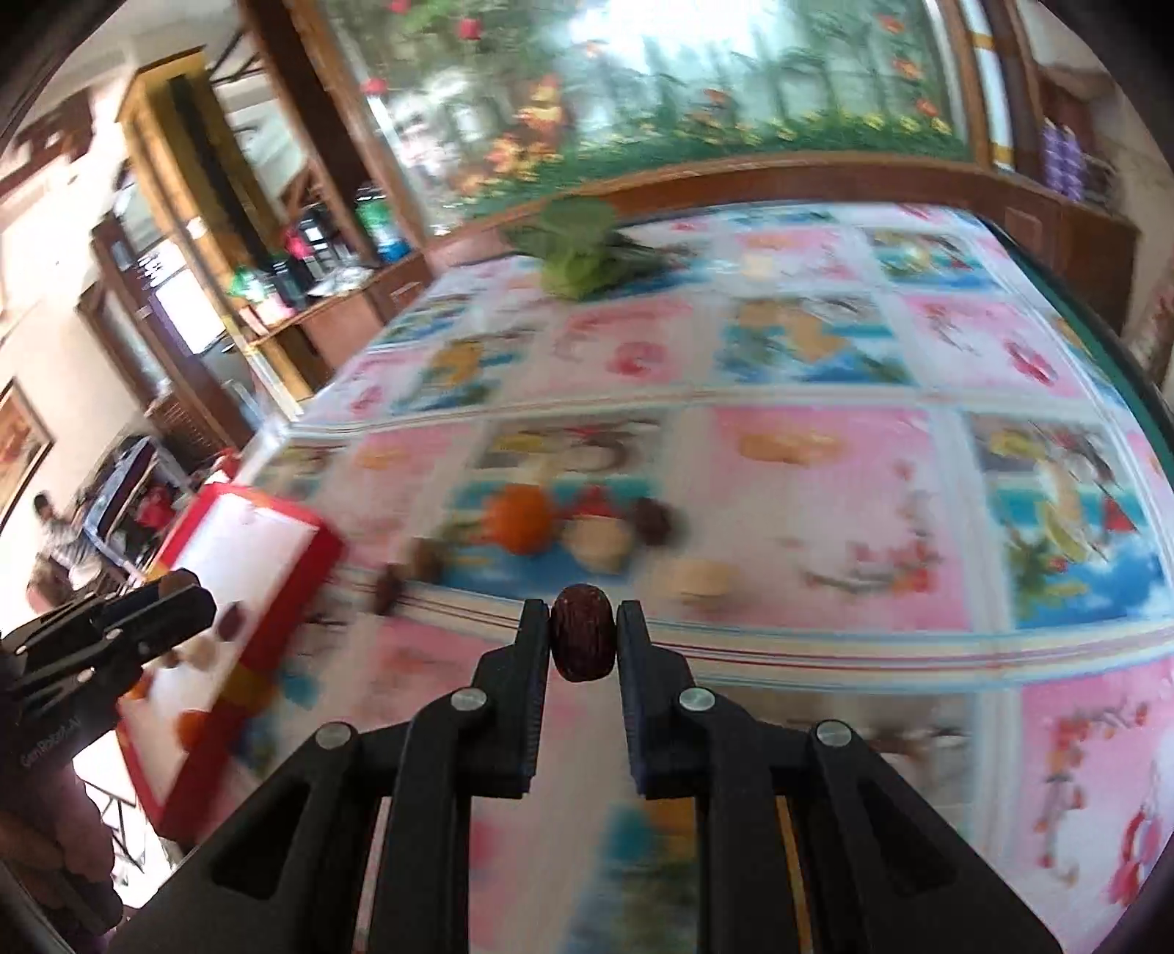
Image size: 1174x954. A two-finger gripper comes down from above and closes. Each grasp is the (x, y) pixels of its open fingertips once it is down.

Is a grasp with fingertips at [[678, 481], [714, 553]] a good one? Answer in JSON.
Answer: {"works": false, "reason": "misses"}

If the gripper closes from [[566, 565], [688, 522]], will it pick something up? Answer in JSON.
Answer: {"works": true}

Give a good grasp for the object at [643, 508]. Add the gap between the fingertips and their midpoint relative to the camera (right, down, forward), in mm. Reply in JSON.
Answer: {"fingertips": [[613, 505], [638, 581]], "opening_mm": 45, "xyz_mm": [19, 20, 196]}

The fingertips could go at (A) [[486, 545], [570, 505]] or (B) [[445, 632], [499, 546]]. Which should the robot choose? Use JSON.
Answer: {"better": "A", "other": "finger_hits_object"}

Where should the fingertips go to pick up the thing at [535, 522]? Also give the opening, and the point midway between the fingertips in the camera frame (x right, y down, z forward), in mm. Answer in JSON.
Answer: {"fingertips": [[503, 573], [554, 493]], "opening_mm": 49, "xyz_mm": [-25, 17, 213]}

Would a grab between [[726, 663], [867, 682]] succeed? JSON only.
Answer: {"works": false, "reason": "misses"}

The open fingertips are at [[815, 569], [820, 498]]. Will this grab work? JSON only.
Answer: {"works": false, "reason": "misses"}

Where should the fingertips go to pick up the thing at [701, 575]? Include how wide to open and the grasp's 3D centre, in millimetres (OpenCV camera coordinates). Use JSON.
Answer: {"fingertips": [[691, 640], [715, 558]], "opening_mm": 36, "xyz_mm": [46, 38, 163]}

